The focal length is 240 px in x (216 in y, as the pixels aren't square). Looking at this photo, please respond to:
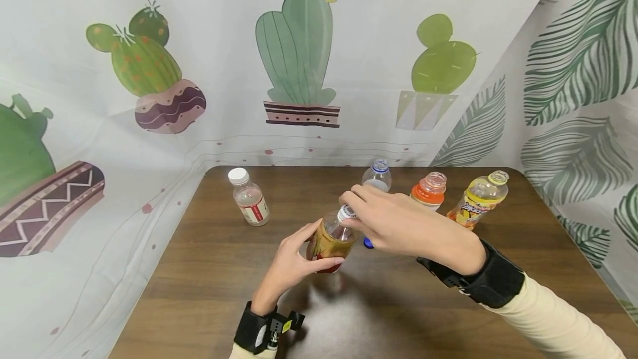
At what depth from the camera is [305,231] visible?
40.1 centimetres

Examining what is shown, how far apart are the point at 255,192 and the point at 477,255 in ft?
1.457

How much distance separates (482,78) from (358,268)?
53.1 cm

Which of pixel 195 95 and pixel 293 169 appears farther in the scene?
pixel 293 169

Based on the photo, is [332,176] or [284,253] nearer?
[284,253]

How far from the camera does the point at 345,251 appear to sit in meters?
0.382

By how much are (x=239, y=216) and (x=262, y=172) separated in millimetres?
175

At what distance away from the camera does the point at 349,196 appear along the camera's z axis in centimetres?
32.0

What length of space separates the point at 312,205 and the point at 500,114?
54.6 cm

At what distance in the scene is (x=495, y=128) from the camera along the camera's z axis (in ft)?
2.059

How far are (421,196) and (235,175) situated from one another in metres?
0.395

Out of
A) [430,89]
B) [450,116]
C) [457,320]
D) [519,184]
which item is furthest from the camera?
[519,184]

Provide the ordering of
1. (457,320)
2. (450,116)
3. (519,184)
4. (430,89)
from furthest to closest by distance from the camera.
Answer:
(519,184)
(450,116)
(430,89)
(457,320)

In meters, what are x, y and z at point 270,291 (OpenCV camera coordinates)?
(-0.082, 0.188, 0.364)

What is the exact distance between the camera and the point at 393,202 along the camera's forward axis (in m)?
0.287

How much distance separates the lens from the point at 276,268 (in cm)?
37.5

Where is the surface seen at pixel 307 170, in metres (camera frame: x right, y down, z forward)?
(-0.052, -0.032, 0.759)

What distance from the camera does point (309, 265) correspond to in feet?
1.243

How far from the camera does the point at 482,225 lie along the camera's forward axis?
23.69 inches

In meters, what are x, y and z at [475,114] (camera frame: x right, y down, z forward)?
(0.370, -0.178, 0.585)

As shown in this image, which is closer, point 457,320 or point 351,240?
point 351,240

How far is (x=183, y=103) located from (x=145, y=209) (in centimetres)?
29.1

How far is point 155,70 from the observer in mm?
467
